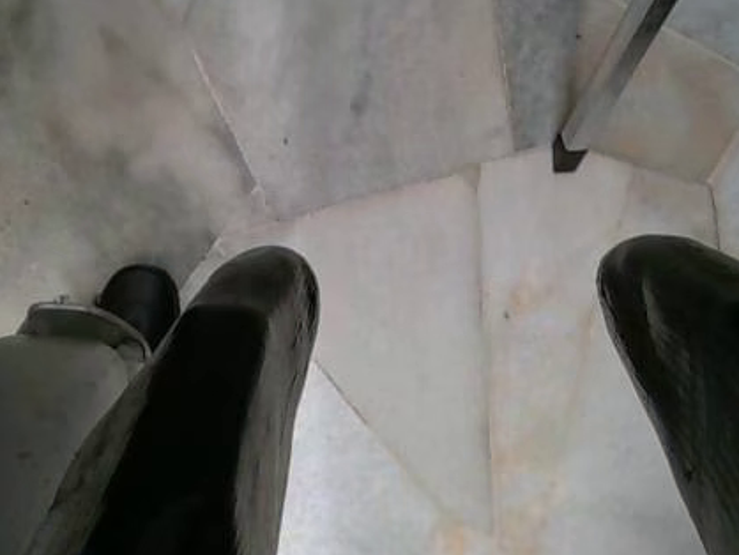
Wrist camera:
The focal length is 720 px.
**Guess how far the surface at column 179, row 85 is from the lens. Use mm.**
Maybe 605mm.

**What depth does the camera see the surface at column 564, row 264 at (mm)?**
671mm or so.

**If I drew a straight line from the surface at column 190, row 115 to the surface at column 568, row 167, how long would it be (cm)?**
Straight line: 34.4cm.

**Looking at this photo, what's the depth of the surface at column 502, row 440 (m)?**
0.682m or so.

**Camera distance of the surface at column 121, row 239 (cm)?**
That's 61.2cm.

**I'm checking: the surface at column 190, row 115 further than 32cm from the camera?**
Yes.

